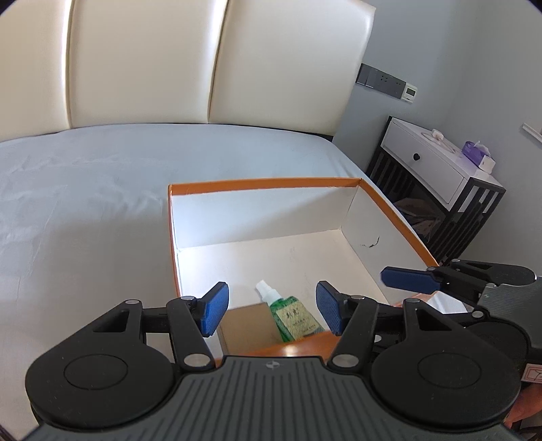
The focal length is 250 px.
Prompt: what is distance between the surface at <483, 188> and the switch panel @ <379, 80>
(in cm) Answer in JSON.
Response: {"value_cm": 57.8}

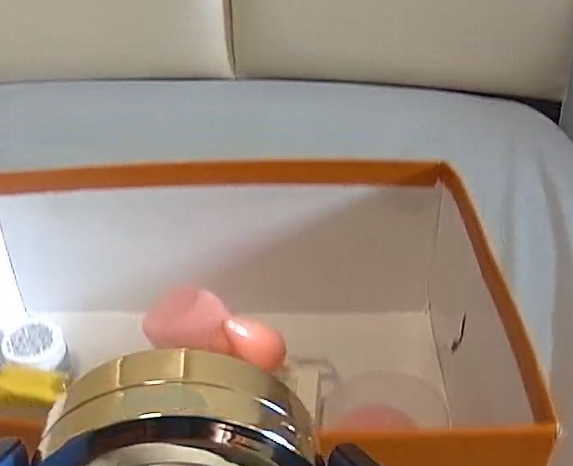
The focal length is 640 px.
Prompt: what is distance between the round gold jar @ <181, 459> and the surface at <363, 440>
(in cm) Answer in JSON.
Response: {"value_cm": 10.8}

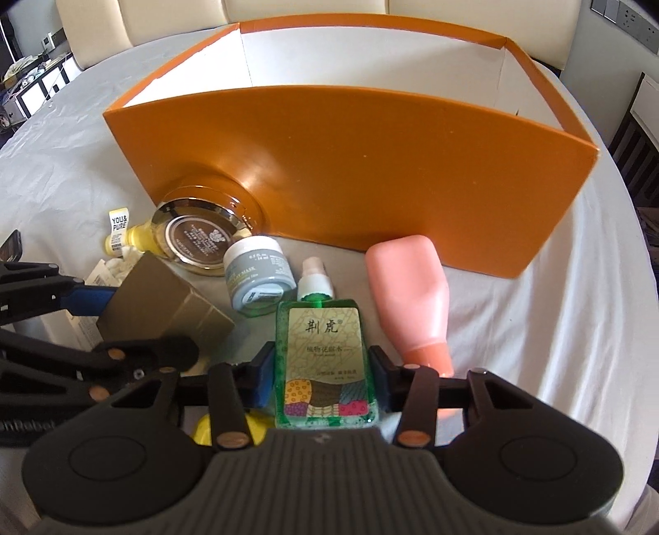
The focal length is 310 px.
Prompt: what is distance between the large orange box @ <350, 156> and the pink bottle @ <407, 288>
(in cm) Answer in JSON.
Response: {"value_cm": 7.3}

